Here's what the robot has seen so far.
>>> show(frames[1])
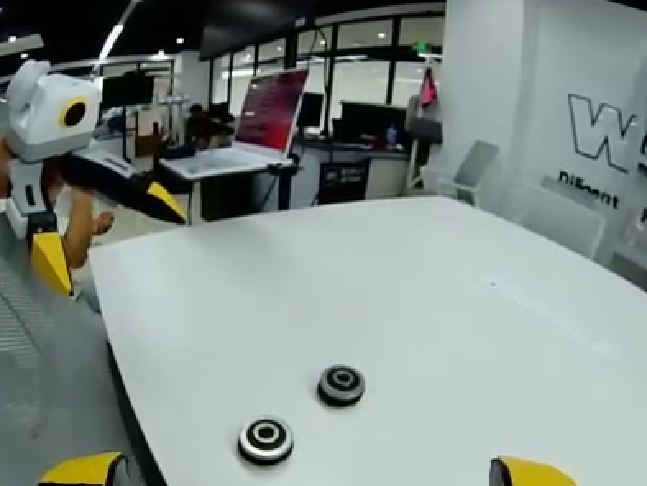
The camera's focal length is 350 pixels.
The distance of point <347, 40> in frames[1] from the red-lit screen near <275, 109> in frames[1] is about 359 cm.
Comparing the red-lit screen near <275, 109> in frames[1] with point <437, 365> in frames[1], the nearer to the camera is point <437, 365> in frames[1].
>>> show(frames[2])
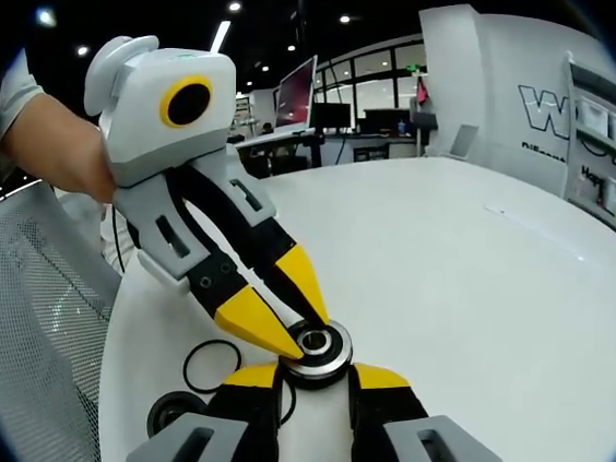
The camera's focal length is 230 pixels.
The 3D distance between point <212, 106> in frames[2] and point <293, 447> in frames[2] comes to 18 cm.
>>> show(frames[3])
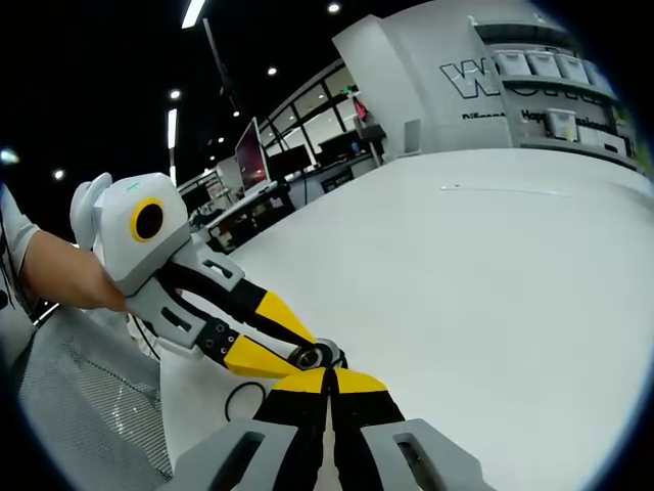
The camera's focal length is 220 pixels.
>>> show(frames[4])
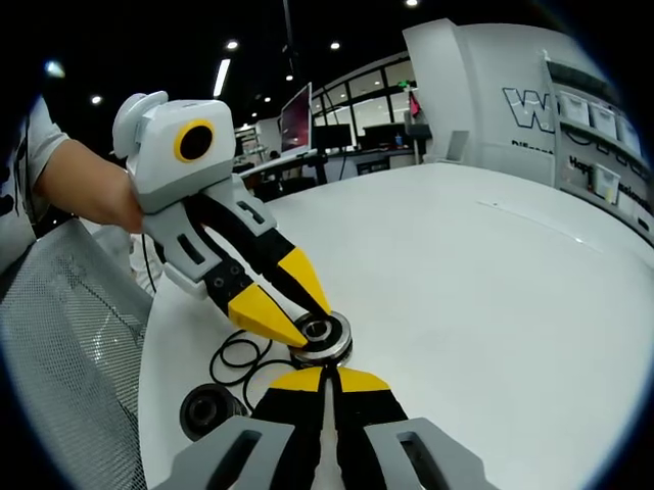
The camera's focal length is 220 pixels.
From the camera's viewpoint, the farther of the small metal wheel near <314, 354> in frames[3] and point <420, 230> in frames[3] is point <420, 230> in frames[3].
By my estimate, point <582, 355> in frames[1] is 41 cm from the camera.
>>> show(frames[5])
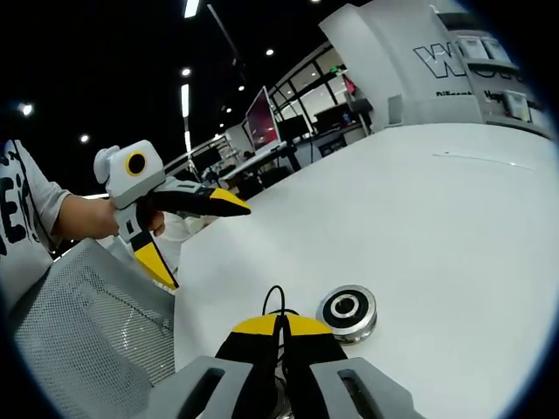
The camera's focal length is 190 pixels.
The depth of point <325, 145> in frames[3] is 270 cm.
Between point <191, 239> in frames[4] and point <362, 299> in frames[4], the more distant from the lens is point <362, 299> in frames[4].
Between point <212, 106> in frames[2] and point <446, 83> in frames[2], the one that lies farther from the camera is point <446, 83> in frames[2].
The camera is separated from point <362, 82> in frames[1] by 374 cm.
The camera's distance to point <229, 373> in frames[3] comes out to 17 cm.
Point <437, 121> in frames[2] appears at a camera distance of 190 cm.
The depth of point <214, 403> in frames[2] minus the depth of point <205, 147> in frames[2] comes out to -6 cm.
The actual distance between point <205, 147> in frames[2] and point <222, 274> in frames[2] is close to 8 cm.
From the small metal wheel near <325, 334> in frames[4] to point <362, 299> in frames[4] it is 6 cm.
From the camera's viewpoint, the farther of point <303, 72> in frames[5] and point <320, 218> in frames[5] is point <303, 72> in frames[5].
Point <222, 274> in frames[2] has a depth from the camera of 10 cm.
